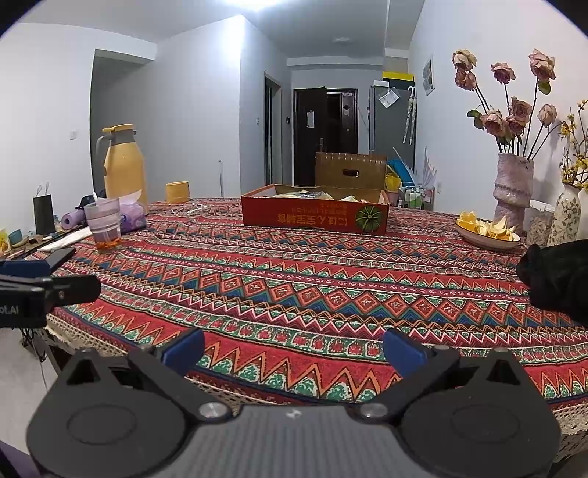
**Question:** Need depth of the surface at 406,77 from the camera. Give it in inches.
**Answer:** It's roughly 101.8 in from the lens.

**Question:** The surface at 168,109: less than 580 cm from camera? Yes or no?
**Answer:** yes

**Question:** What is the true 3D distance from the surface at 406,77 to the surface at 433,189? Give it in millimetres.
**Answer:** It's about 1766 mm.

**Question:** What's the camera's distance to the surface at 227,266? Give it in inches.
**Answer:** Maybe 16.6 in.

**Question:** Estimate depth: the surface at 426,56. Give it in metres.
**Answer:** It's 1.792 m away.

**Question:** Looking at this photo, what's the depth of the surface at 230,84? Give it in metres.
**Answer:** The camera is 2.598 m from the surface at 230,84.

